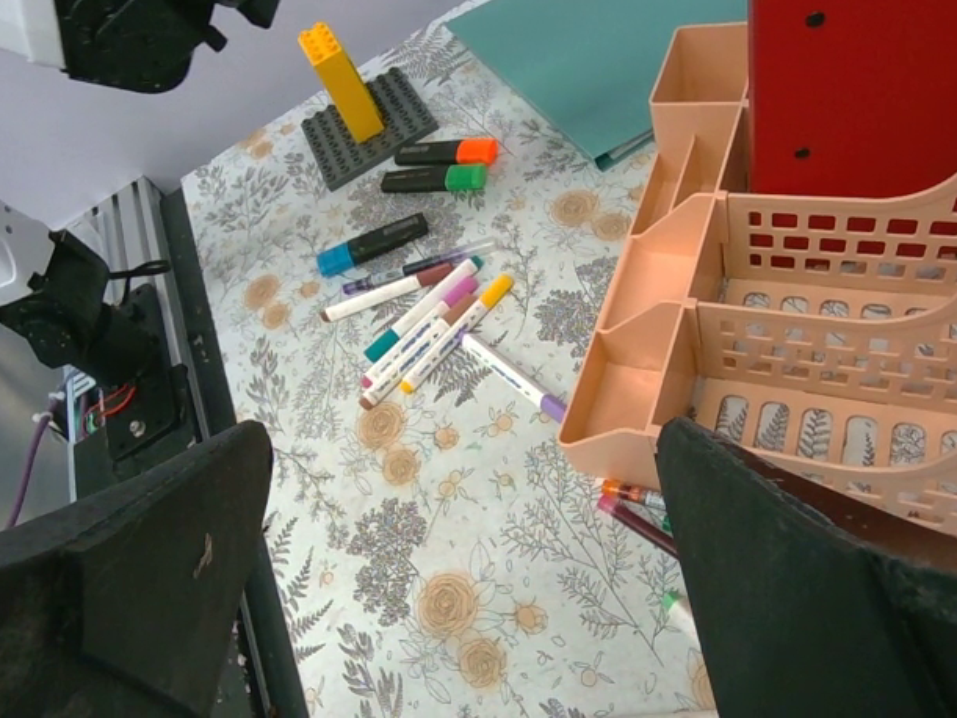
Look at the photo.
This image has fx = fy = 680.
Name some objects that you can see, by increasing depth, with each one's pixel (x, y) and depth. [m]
orange highlighter: [647, 497], 0.412 m
white marker pen: [548, 403], 0.467 m
yellow marker pen: [411, 381], 0.519 m
white marker pen: [397, 289], 0.574 m
blue highlighter: [373, 243], 0.603 m
green highlighter: [455, 177], 0.610 m
orange highlighter: [476, 151], 0.620 m
yellow toy brick tower: [348, 93], 0.650 m
gray toy brick baseplate: [408, 119], 0.696 m

